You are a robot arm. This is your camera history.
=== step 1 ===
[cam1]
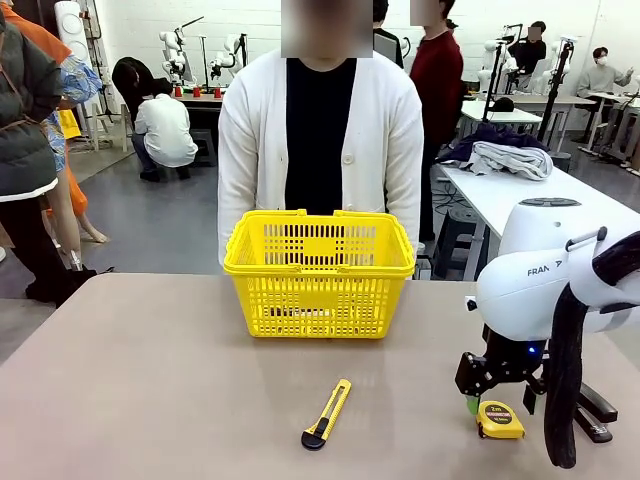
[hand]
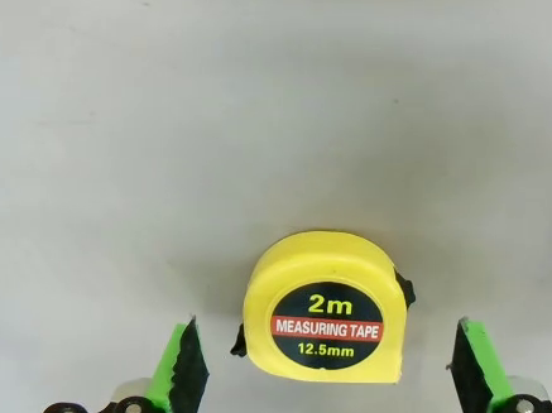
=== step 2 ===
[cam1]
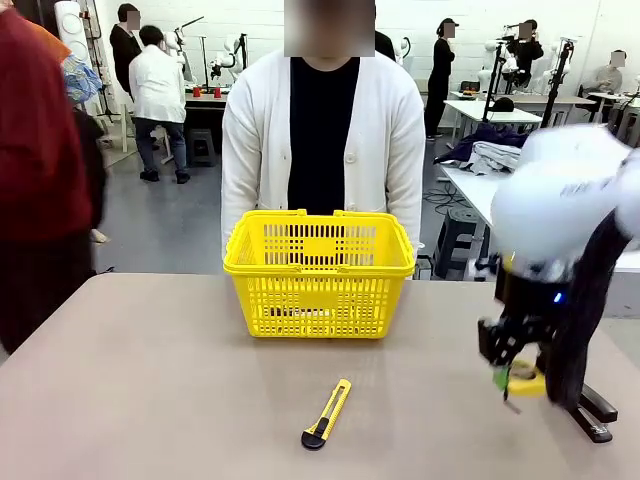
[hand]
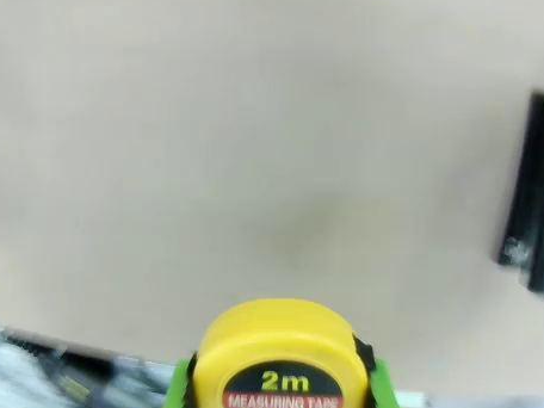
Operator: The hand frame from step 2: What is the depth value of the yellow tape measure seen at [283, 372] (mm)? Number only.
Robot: 116
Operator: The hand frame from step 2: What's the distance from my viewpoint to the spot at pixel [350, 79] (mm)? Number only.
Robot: 221
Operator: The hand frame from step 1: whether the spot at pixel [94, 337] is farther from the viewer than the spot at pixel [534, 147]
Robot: Yes.
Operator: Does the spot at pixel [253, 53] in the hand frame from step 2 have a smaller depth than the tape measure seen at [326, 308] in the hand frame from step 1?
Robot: No.
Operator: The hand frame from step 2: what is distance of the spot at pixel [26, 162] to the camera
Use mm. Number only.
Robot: 245
